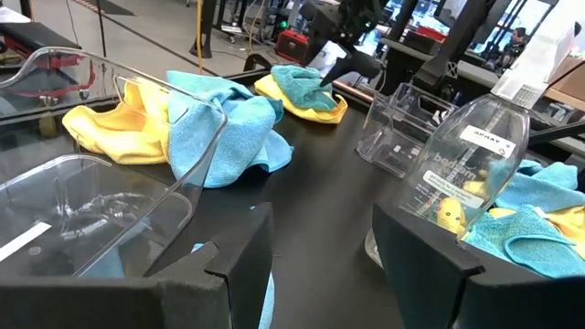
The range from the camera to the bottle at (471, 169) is 24.2 cm.
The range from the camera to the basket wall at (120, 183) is 29.8 cm.
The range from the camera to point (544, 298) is 4.1 cm.
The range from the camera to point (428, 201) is 26.4 cm.
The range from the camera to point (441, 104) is 64.2 cm.
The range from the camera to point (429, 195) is 26.3 cm.
